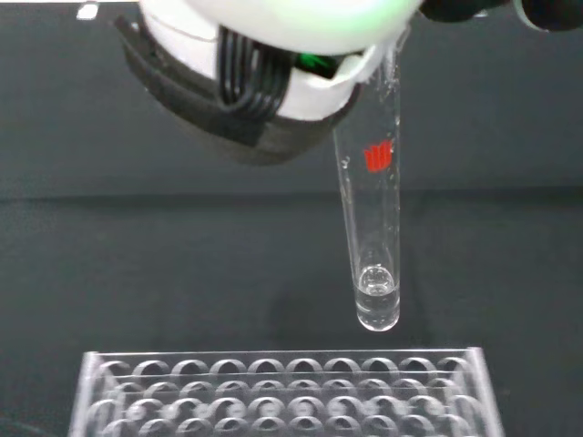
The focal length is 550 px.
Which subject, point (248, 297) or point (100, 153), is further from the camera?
point (100, 153)

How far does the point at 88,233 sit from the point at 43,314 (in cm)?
8.4

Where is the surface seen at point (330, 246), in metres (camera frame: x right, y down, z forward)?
(0.033, 0.024, 0.501)

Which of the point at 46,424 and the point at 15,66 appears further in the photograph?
the point at 15,66

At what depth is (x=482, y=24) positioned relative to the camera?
0.72 m

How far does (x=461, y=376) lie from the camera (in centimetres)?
38.7

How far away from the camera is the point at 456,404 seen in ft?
1.27

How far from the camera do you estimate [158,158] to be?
564mm

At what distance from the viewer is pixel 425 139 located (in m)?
0.59

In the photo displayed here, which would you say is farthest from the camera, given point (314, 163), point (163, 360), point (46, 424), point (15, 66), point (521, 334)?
point (15, 66)

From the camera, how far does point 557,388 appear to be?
0.42 metres

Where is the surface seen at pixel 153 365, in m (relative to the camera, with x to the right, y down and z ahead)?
(-0.091, 0.095, 0.364)

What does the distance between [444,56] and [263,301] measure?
15.56 inches

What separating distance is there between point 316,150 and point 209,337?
22.9 cm

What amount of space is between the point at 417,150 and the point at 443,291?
0.17 meters

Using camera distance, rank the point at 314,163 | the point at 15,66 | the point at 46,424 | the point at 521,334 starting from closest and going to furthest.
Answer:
the point at 46,424 < the point at 521,334 < the point at 314,163 < the point at 15,66

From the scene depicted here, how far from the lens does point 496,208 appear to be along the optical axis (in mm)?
531

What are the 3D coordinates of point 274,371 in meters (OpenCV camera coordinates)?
(-0.013, 0.106, 0.385)

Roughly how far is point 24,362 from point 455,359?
322 millimetres

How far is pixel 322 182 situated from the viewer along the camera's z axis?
1.799 ft

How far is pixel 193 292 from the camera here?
1.543 ft

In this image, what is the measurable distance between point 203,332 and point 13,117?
335 millimetres

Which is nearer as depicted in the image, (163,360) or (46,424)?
(163,360)
